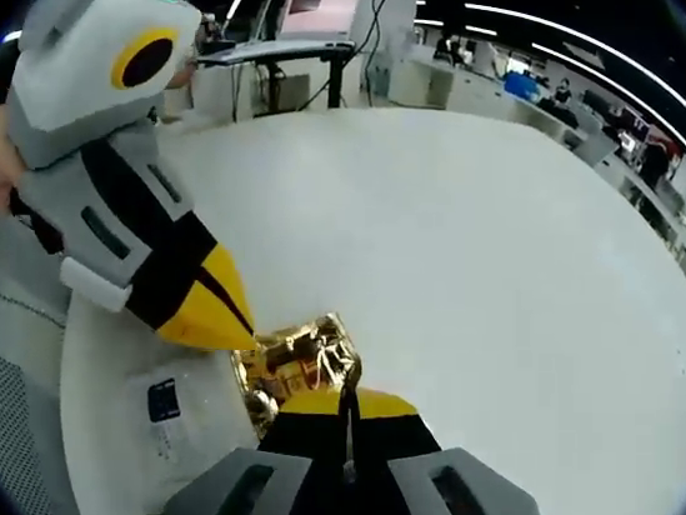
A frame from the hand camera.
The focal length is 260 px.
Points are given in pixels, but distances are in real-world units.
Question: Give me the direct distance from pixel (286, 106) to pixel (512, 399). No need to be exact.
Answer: 1.92 m

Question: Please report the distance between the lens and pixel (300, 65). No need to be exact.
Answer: 1.40 m

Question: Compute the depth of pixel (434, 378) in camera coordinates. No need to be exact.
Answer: 0.13 m

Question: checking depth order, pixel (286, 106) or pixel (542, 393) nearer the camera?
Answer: pixel (542, 393)

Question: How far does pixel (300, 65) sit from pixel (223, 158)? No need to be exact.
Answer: 1.60 m

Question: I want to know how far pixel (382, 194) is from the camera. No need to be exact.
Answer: 0.24 m

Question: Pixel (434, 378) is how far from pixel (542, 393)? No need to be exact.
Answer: 0.08 m

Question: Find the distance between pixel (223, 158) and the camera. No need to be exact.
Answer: 0.29 m

